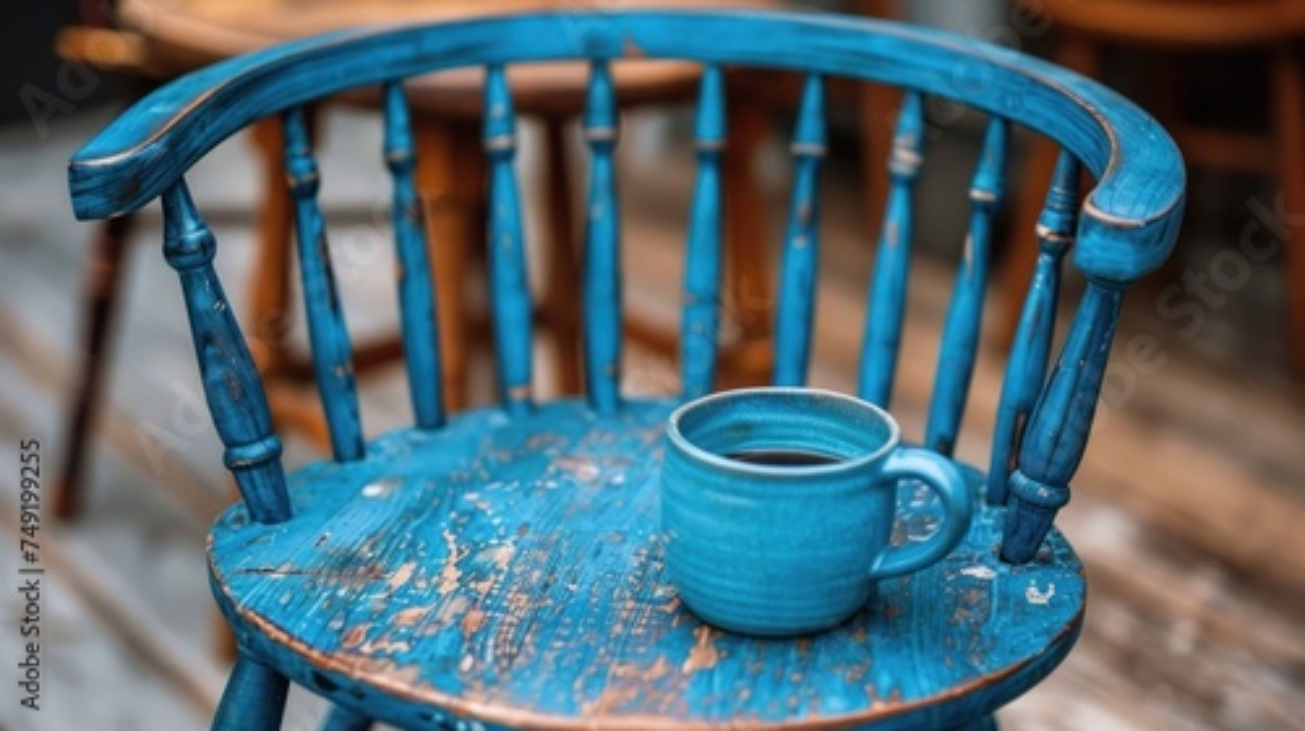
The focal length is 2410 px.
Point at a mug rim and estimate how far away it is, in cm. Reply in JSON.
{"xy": [779, 468], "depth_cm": 90.2}
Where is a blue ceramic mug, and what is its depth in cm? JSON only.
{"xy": [792, 507], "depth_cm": 90.1}
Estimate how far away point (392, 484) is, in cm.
107.4
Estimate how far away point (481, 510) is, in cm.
104.1
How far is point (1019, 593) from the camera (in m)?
0.974
